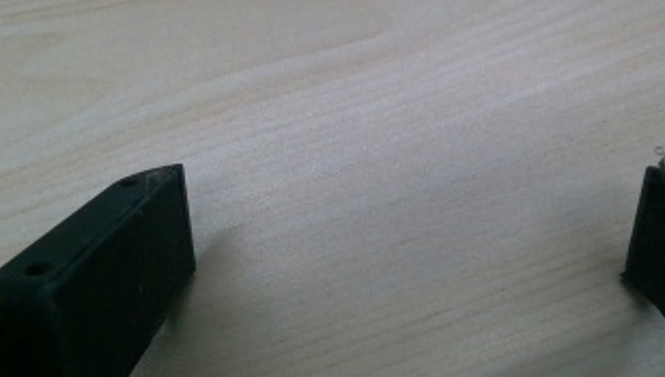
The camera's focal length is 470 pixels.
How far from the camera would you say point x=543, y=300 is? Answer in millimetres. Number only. 97
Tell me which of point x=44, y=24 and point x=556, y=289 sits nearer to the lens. point x=556, y=289
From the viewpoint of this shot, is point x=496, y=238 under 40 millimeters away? No
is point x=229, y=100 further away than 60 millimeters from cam Yes
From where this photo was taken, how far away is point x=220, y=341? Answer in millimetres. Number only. 101
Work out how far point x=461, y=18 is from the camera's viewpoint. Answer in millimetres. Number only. 127
